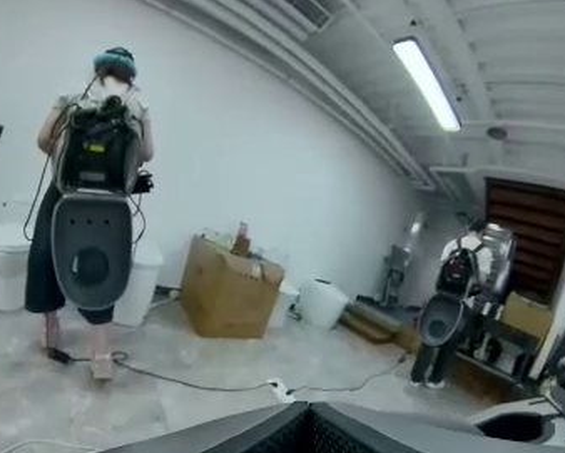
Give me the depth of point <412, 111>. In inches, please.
about 111.6 inches
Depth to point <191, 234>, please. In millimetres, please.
about 2356 millimetres
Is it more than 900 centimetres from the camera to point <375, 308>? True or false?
false
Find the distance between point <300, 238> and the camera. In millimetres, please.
about 3050 millimetres
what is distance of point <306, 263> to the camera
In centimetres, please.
about 317.0 centimetres
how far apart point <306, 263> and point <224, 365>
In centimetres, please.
about 192.2 centimetres
